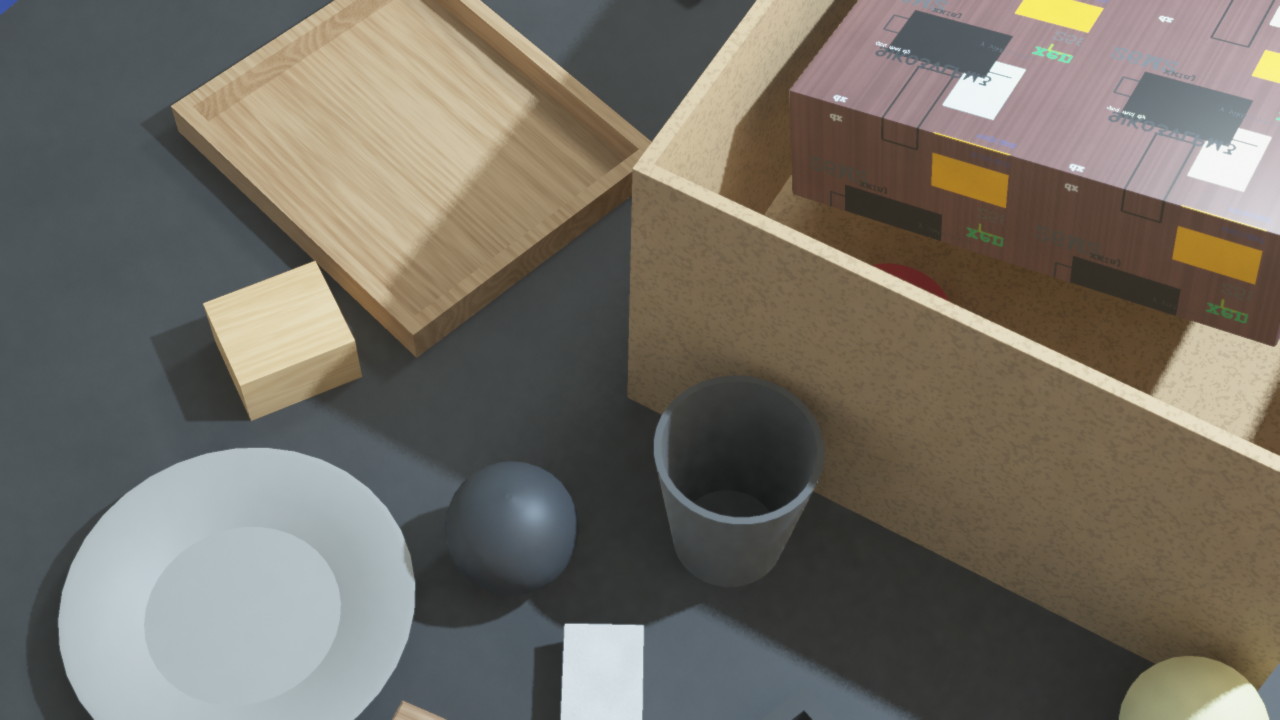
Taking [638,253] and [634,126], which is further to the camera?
[634,126]

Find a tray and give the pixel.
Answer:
(415, 153)

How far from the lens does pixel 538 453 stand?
0.850 meters

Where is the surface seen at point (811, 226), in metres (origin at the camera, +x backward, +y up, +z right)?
(-0.917, 0.065, 0.084)

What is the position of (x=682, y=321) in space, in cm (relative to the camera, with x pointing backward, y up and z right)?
(-79.0, 1.6, 1.8)

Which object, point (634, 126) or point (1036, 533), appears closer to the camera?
point (1036, 533)

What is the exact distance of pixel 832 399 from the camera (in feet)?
2.542

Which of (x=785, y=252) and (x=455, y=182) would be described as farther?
(x=455, y=182)

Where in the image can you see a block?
(283, 340)

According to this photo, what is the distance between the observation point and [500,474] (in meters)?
0.783

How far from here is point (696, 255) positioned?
74.6 cm

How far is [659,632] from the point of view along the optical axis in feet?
2.639

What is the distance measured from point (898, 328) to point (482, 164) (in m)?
0.296

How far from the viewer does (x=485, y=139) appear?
3.092ft

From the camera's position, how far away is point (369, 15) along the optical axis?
3.232 feet

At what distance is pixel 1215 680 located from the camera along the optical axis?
2.416ft

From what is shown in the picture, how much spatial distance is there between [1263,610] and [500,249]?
387mm

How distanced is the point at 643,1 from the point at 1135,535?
416mm

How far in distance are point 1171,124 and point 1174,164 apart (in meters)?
0.024
